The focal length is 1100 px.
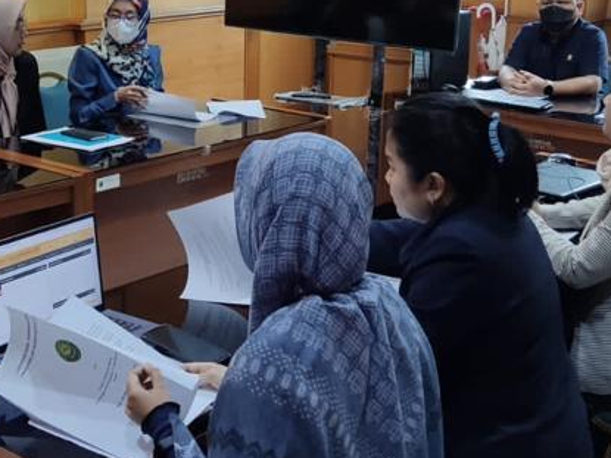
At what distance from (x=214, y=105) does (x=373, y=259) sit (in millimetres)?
1412

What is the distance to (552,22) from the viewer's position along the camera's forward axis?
4380mm

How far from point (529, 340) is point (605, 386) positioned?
59 cm

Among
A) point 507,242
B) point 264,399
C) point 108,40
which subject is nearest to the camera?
point 264,399

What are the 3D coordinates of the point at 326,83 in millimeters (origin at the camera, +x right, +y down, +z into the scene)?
(101, -727, 5448)

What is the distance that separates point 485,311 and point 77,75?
2.37 metres

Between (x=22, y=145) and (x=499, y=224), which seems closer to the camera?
(x=499, y=224)

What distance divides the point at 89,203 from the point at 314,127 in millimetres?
1067

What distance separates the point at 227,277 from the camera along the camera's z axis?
89.5 inches

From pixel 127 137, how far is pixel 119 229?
332 mm

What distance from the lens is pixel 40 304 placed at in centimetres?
194

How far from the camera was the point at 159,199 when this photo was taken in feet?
10.7

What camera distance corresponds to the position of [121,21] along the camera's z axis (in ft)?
12.6

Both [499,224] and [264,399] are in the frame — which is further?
[499,224]

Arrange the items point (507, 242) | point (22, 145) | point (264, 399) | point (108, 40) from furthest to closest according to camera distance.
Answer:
point (108, 40)
point (22, 145)
point (507, 242)
point (264, 399)

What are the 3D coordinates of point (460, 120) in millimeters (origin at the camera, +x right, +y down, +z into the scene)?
(255, -181, 1828)

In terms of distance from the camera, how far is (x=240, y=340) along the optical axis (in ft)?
6.80

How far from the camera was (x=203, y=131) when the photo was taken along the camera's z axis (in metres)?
3.45

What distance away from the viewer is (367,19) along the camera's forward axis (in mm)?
3942

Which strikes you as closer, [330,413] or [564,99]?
[330,413]

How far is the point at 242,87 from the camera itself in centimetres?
633

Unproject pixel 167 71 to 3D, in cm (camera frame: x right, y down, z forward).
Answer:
(-73, -83, 574)

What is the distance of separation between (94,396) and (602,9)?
6118 millimetres
